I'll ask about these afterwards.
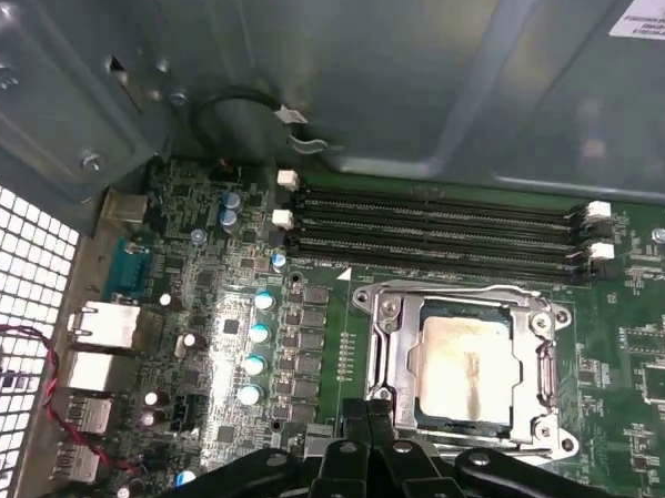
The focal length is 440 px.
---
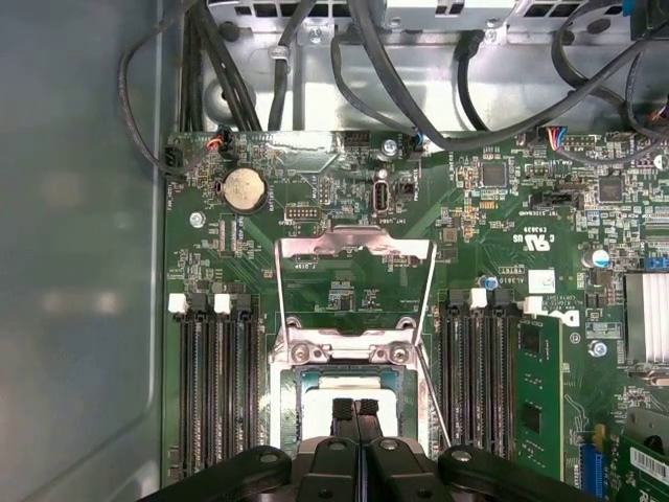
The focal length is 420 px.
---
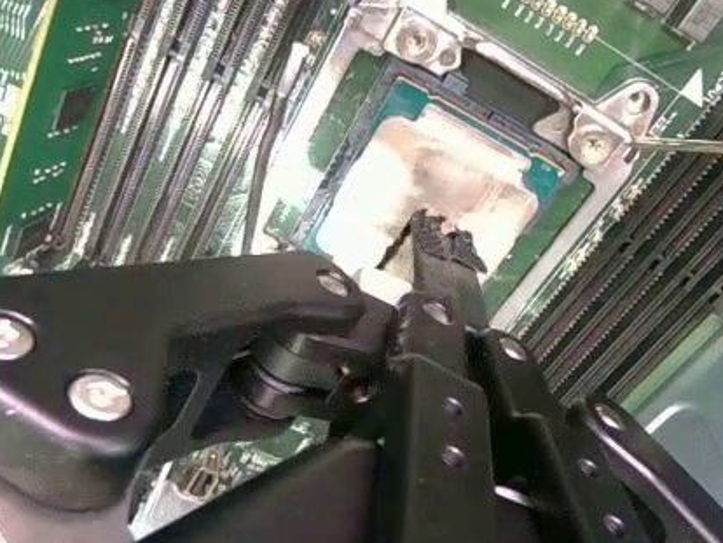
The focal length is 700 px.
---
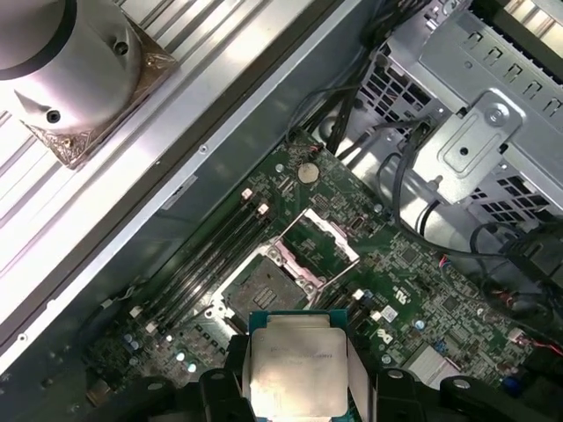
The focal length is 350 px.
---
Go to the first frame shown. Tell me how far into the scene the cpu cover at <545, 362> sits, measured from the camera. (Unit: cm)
19.3 centimetres
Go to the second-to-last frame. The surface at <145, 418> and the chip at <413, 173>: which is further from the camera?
The chip at <413, 173>
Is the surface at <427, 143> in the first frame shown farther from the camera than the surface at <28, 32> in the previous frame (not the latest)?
Yep
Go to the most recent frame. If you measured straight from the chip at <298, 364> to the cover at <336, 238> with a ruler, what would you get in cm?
18.7 centimetres
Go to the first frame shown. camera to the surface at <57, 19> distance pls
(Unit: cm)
11.3 centimetres
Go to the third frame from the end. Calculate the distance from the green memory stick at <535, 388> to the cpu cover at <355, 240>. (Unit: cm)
10.3 centimetres
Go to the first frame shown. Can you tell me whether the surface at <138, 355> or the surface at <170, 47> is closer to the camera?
The surface at <170, 47>
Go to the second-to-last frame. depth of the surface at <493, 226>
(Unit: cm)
16.6 centimetres
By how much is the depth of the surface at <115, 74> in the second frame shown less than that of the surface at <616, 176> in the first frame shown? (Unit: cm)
4.2 centimetres
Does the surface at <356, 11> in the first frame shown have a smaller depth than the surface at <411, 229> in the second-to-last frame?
Yep
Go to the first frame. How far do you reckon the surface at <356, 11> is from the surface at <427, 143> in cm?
8.0 centimetres
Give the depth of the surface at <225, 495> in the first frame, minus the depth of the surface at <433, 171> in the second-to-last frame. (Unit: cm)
-6.9 centimetres
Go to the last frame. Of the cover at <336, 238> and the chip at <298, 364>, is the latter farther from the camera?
Nope
